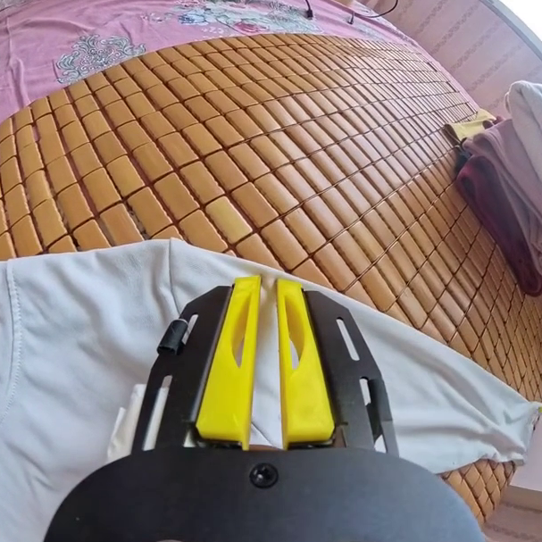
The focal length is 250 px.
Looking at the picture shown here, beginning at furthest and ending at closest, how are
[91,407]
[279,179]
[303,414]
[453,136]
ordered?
[453,136] > [279,179] > [91,407] > [303,414]

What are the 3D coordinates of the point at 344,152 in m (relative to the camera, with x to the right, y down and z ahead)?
(0.107, -0.175, 0.337)

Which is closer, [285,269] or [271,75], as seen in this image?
[285,269]

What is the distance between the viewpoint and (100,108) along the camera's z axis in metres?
0.253

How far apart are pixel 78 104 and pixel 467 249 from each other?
26.07 inches

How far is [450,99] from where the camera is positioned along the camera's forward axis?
1.928 ft

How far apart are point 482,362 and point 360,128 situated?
43.7 centimetres

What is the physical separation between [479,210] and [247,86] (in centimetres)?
48.9

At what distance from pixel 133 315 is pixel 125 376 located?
0.051 m

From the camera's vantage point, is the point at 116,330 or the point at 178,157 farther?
the point at 178,157

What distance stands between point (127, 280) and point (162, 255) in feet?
0.124

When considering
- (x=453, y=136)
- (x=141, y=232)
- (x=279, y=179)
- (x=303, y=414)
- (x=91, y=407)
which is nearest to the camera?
(x=303, y=414)

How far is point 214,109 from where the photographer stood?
0.294 metres

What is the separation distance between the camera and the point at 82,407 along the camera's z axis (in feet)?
0.516

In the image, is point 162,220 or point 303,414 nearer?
point 303,414

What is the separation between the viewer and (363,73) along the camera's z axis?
0.442m

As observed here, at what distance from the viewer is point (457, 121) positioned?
534mm

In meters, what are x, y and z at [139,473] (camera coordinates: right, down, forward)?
(-0.031, 0.047, 0.042)

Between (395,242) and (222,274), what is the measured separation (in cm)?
23.6

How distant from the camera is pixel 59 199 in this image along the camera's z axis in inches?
8.22

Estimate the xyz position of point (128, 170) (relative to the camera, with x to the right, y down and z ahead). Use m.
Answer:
(-0.158, -0.112, 0.240)

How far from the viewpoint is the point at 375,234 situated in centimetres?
30.7

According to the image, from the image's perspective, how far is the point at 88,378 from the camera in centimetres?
16.6
